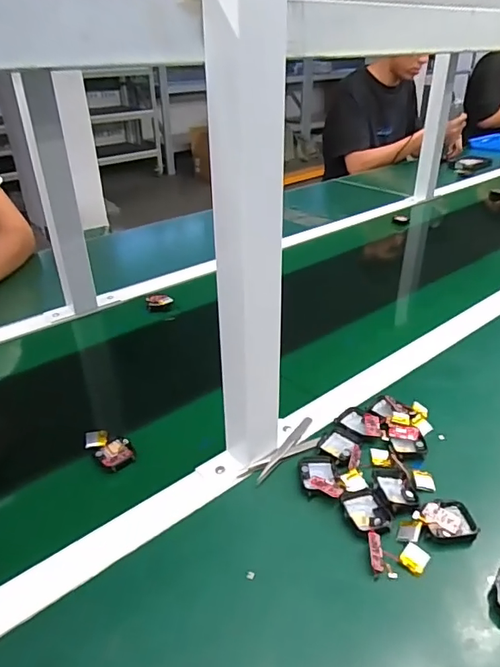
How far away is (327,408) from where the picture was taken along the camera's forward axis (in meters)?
0.564

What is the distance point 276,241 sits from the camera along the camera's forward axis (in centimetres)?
37.7

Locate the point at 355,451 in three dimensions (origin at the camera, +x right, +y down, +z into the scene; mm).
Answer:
(108, 120, 489)

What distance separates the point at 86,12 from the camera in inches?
10.63

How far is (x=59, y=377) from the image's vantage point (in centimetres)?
79.6

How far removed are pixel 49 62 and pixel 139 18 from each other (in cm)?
6.3

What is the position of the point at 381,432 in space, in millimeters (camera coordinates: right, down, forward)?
(140, 105, 511)

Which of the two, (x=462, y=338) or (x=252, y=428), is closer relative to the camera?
(x=252, y=428)

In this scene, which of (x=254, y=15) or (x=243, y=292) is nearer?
(x=254, y=15)

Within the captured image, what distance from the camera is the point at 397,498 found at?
0.448 m

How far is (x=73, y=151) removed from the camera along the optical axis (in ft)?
7.619

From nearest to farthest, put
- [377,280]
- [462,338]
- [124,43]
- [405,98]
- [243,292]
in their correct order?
[124,43], [243,292], [462,338], [405,98], [377,280]

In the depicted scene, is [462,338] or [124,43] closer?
[124,43]

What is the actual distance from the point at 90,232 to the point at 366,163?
1722 millimetres

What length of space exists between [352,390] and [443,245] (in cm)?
212.6

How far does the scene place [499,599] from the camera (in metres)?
0.366

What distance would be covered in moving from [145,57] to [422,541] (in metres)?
0.428

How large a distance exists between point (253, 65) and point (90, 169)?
2464 millimetres

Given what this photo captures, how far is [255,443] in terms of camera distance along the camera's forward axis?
0.473 meters

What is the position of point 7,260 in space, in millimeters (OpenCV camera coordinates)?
(-444, -134, 877)

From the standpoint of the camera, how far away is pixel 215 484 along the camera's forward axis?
0.470 meters

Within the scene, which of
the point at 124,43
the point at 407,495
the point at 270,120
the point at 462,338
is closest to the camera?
the point at 124,43

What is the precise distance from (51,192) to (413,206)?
929mm
